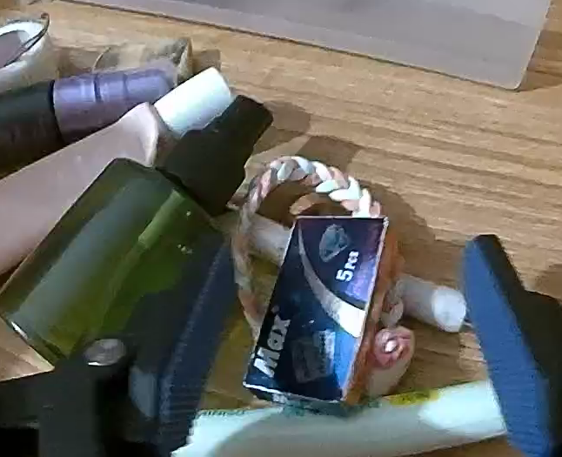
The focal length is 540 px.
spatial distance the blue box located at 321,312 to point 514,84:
12.4 cm.
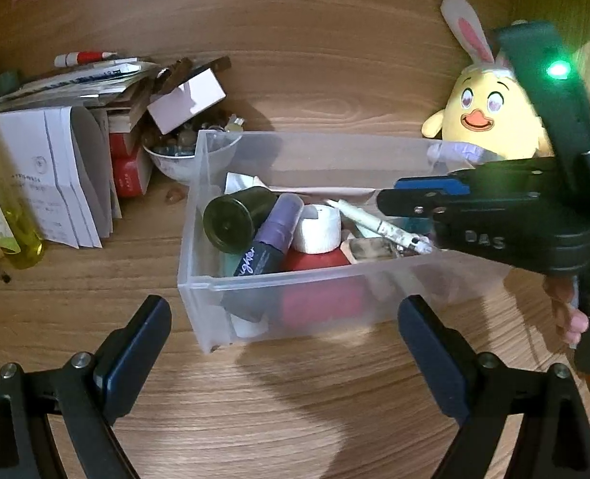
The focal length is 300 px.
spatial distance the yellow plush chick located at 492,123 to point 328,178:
22.0 cm.
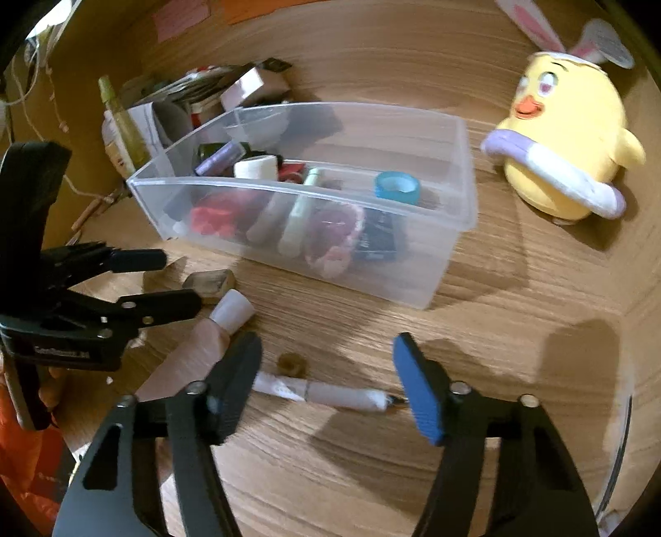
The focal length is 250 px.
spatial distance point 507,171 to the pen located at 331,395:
25.1 cm.
